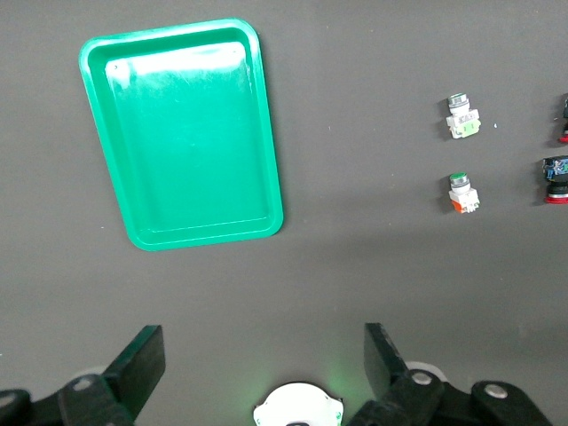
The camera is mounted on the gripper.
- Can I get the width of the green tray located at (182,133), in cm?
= 26.4
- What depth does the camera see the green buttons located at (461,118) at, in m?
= 0.518
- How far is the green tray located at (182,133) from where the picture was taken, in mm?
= 550
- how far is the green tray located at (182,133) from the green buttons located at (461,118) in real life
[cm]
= 43.4
